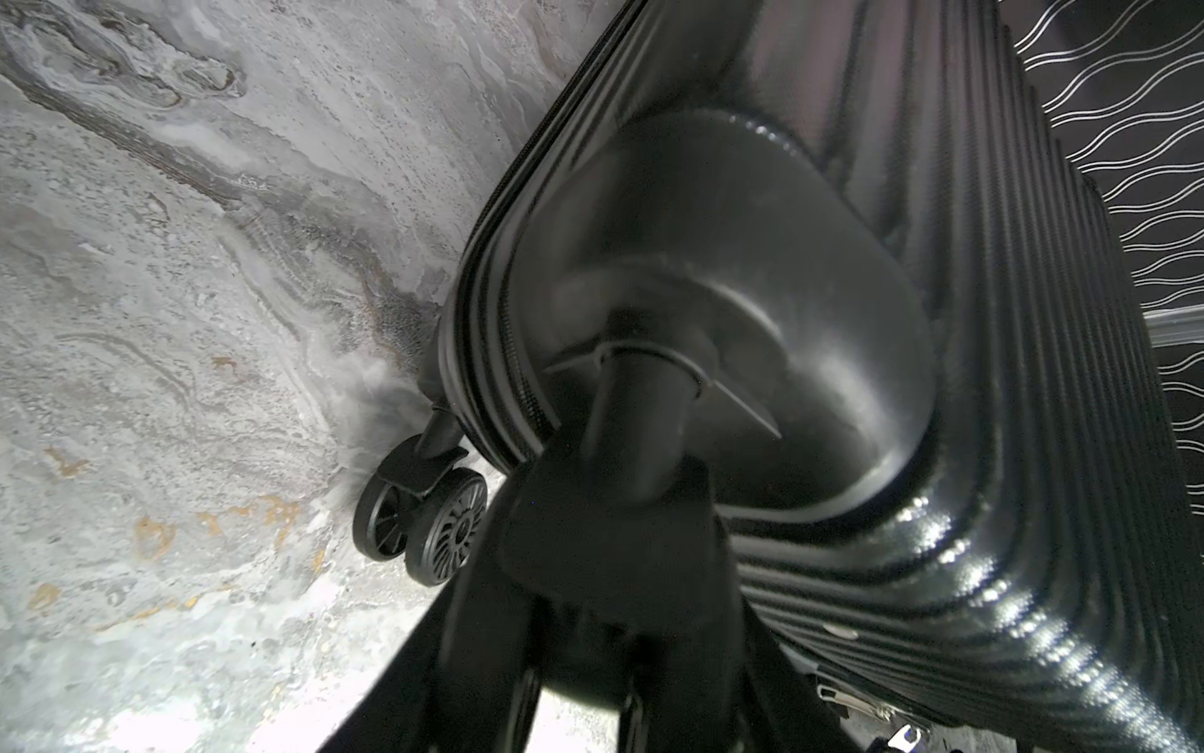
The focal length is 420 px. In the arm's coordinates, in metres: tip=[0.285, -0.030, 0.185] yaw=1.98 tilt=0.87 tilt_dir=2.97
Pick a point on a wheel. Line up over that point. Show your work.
Wheel: pixel (386, 506)
Where the gripper would land: (441, 526)
Error right in the image ≈ -0.024 m
Error up in the image ≈ 0.009 m
Image right, in the arm's axes = (cos(yaw), sin(yaw)) = (cos(1.98), sin(1.98)) = (-0.398, 0.917)
Image up, in the arm's axes = (-sin(yaw), cos(yaw)) = (-0.917, -0.398)
Move = error right * image right + error up * image up = -0.024 * (-0.398, 0.917) + 0.009 * (-0.917, -0.398) = (0.001, -0.026) m
New position = tip + move = (0.285, -0.030) + (0.001, -0.026) = (0.286, -0.056) m
Distance to move = sqrt(0.001^2 + (-0.026)^2) = 0.026 m
Lined up to begin with (within 0.02 m)? 0.026 >= 0.02, so no
